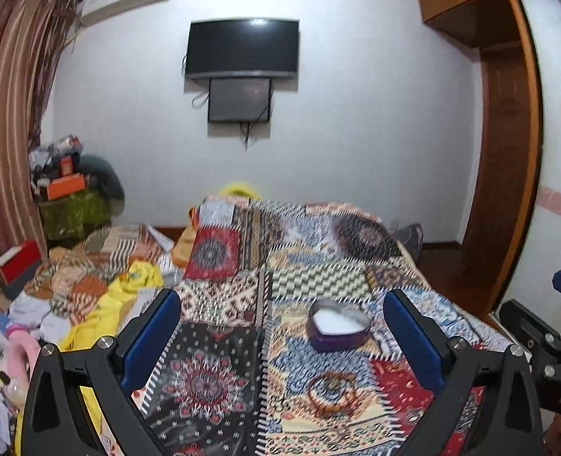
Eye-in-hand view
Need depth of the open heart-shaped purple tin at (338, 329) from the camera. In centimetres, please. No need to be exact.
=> 33 cm
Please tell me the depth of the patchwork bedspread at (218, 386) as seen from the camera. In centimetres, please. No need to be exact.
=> 25 cm
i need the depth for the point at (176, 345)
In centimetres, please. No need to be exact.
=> 29 cm
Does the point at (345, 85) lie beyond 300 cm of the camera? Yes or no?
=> No
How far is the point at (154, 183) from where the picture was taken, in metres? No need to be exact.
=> 1.55 m
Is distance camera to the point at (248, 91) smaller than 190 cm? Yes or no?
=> Yes
